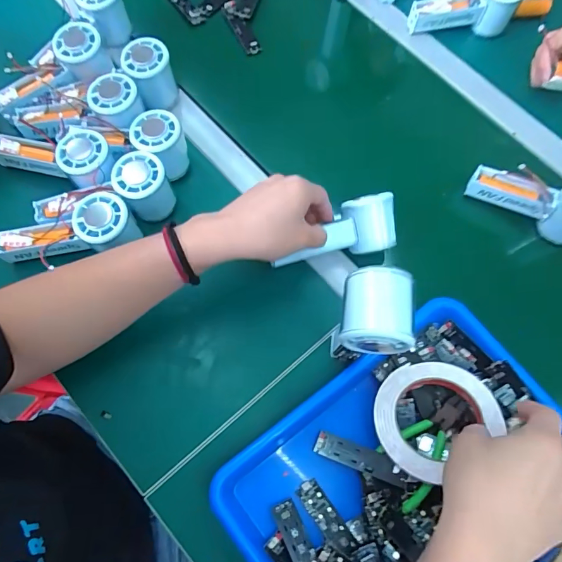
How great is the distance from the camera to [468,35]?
26.09 inches

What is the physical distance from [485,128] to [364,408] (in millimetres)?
495

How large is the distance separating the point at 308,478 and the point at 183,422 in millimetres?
142

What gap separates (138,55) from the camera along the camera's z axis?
50.4 cm

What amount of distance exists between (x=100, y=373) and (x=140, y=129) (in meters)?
0.276

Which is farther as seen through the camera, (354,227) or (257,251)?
(354,227)

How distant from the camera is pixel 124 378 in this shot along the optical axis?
0.403 m

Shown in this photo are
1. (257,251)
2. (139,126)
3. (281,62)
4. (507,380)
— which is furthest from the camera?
(281,62)

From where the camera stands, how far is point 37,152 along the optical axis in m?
0.471

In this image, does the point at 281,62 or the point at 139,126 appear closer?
the point at 139,126

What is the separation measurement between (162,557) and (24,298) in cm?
36.4

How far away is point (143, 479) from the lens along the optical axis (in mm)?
366

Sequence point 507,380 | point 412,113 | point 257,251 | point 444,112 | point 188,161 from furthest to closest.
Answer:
1. point 412,113
2. point 444,112
3. point 188,161
4. point 507,380
5. point 257,251

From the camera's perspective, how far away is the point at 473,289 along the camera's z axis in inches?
29.31

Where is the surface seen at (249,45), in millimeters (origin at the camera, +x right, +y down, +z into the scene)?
(-48, -328, 605)

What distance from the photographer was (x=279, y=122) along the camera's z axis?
0.921 meters

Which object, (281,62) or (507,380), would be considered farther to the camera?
(281,62)

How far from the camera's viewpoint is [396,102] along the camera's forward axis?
2.508 feet

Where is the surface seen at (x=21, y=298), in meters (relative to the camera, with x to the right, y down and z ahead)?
(-0.225, 0.018, 0.331)

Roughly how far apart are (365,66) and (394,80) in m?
0.059

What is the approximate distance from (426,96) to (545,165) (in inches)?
8.71

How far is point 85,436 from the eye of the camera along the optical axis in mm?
503

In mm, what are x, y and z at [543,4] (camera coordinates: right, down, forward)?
(401, -414, 675)
